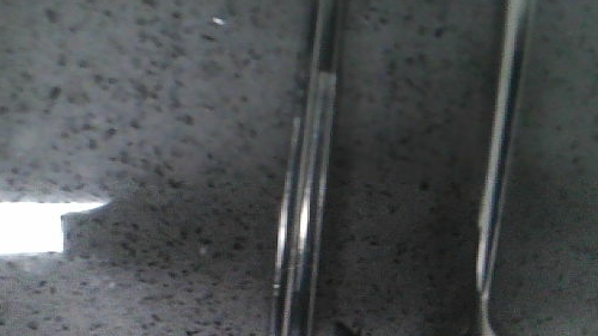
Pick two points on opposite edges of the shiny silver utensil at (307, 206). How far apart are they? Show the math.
Real span ≈ 1.1 cm
Edges: (283, 204), (322, 208)
Span in pixels = √((322 − 283)² + (208 − 204)²) = 39 px
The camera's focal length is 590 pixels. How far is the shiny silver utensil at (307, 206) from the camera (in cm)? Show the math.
Distance from the camera = focal length × real span / span in pixels = 590 × 1.1 / 39 = 16.6 cm
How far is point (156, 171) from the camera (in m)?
0.160
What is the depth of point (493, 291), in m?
0.175
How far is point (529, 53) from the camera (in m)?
0.160
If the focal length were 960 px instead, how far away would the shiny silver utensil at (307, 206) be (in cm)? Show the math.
Distance from the camera = focal length × real span / span in pixels = 960 × 1.1 / 39 = 27.1 cm
